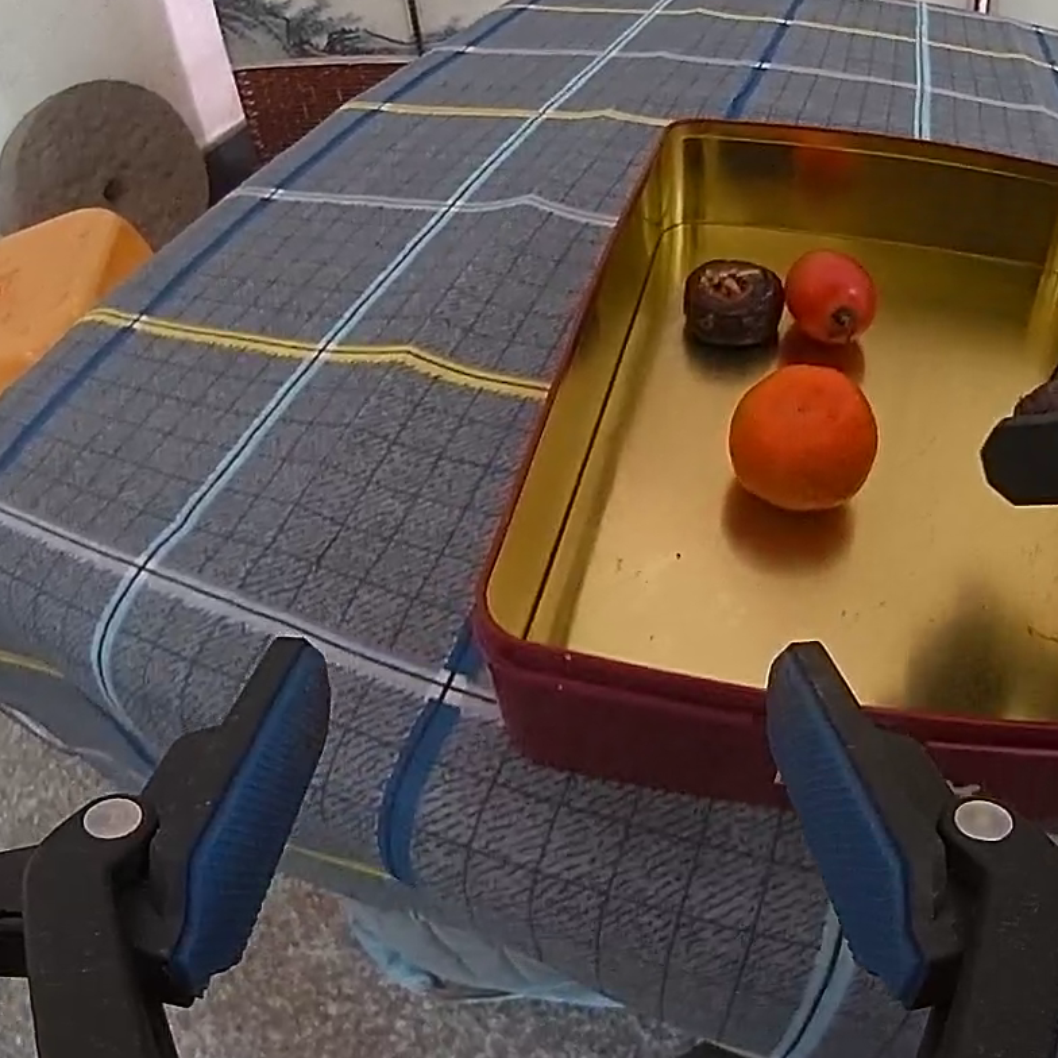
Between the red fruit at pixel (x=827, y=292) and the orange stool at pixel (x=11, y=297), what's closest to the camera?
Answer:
red fruit
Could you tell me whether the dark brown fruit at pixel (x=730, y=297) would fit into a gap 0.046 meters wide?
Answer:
Yes.
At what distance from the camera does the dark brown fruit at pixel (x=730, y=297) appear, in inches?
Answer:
10.5
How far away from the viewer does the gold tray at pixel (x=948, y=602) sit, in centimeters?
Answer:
19.8
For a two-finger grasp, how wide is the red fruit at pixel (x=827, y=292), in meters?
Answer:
0.032
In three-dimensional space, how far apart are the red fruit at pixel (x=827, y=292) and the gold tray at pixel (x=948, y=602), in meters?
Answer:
0.110
